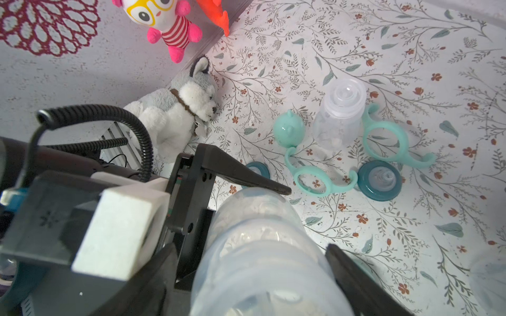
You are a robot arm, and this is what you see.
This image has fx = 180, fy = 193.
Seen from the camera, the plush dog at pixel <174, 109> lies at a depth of 393 mm.
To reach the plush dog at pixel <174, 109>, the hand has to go left.
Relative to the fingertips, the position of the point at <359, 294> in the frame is lower.
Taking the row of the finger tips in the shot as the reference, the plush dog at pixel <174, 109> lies above it.
